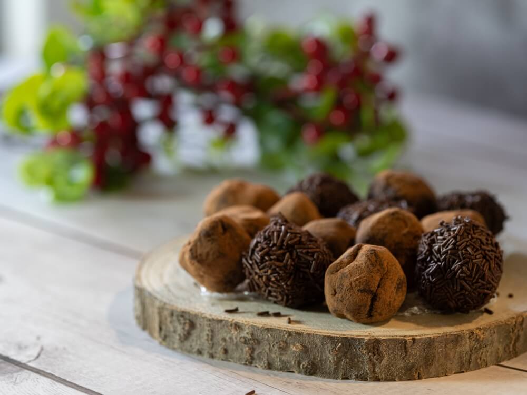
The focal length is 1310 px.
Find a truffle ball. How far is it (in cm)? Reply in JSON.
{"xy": [459, 266], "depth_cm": 42.7}
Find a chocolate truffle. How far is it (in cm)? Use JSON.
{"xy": [287, 264], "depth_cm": 43.2}
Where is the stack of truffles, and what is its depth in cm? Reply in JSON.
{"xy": [350, 246], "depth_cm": 45.5}
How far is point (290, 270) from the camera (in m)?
0.432
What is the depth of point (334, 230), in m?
0.452
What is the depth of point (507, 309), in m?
0.439
